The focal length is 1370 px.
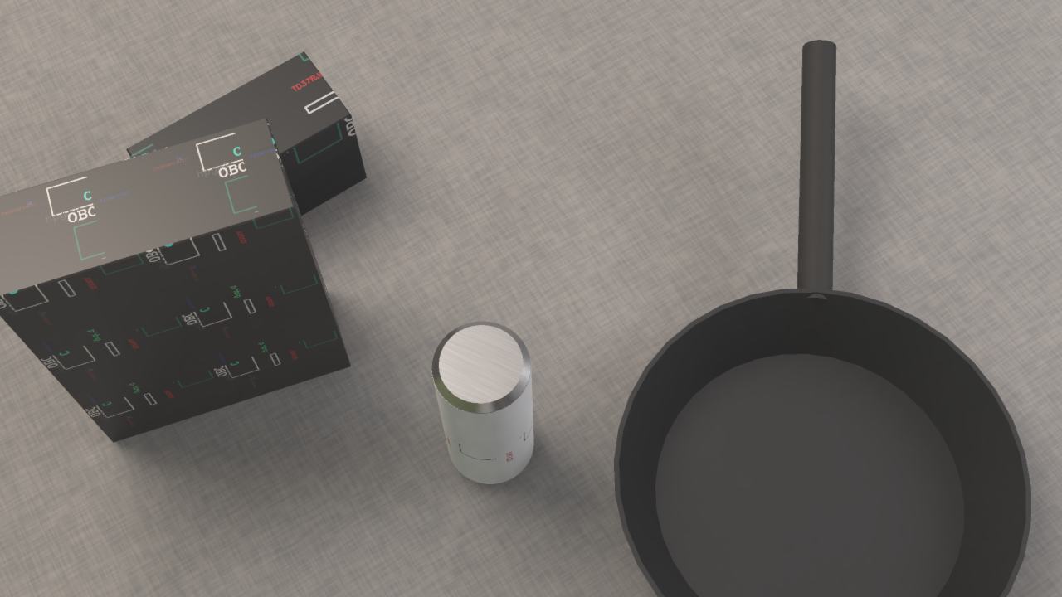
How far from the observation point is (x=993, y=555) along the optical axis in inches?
30.98

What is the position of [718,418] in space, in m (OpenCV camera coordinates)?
(0.116, 0.075, 0.850)

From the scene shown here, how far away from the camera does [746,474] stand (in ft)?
2.74

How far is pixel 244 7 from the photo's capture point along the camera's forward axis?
0.99m

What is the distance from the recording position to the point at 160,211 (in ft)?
2.23

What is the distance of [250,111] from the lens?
0.86 m

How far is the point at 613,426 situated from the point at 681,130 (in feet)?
0.73

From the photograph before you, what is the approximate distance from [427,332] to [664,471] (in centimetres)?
17.6

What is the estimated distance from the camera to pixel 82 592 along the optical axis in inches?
32.03

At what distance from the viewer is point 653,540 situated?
0.80 meters

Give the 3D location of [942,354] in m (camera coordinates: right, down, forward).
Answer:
(0.250, 0.034, 0.829)

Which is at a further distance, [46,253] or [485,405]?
[485,405]

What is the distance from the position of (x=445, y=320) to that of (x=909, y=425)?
299 millimetres

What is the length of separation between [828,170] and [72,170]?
1.663 ft

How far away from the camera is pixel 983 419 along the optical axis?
0.82 metres

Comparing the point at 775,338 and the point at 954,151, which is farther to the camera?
the point at 954,151

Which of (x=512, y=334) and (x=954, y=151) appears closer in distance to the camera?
(x=512, y=334)

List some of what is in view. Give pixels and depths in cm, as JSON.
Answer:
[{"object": "box", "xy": [169, 282], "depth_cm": 70.4}, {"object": "pan", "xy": [820, 436], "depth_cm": 84.4}]
